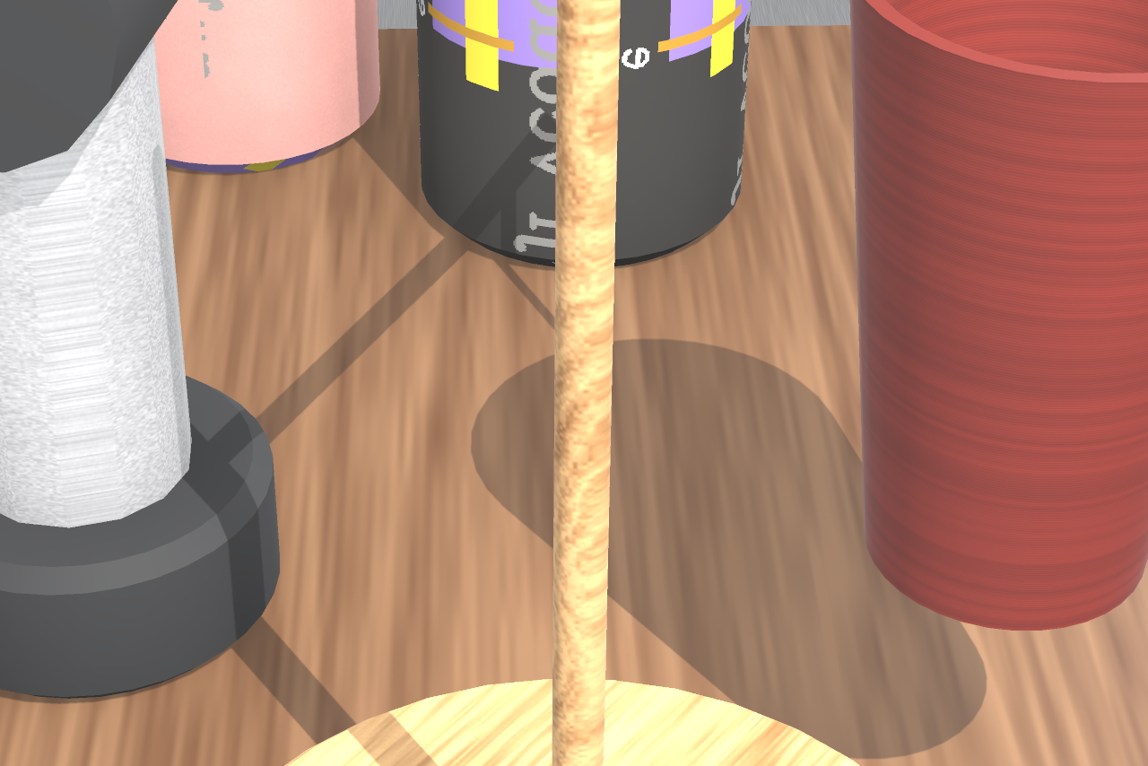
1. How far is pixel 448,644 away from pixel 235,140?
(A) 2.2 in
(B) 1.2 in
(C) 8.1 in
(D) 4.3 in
(C) 8.1 in
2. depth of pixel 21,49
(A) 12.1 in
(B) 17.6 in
(B) 17.6 in
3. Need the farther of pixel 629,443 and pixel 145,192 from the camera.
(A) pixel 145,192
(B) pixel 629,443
(B) pixel 629,443
